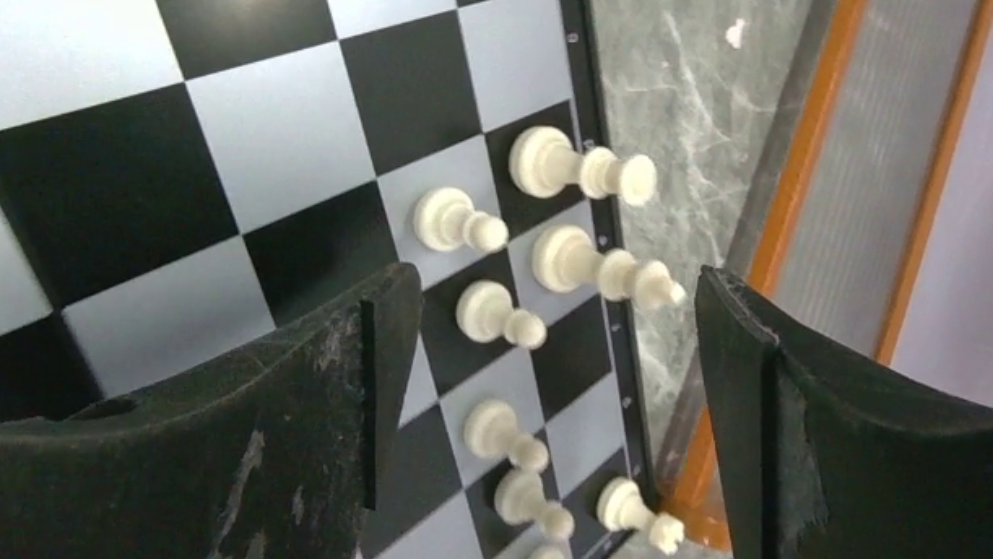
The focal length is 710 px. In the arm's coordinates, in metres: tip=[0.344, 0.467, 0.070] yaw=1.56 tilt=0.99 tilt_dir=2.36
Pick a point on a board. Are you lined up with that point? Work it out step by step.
Board: pixel (238, 20)
Going straight down, the gripper lands at: (455, 248)
Gap right in the picture ≈ -0.045 m
Gap up in the picture ≈ 0.054 m
Picture right, in the arm's axes = (cos(yaw), sin(yaw)) = (cos(1.56), sin(1.56)) = (0.011, 1.000)
Picture up, in the arm's axes = (-sin(yaw), cos(yaw)) = (-1.000, 0.011)
Move = gap right · picture right + gap up · picture up = -0.045 · (0.011, 1.000) + 0.054 · (-1.000, 0.011) = (-0.054, -0.044) m
Goal = tip + move = (0.344, 0.467) + (-0.054, -0.044) = (0.290, 0.423) m
Length of the move = √((-0.054)² + (-0.044)²) = 0.070 m
Lined up (within 0.02 m)? 0.070 ≥ 0.02, so no
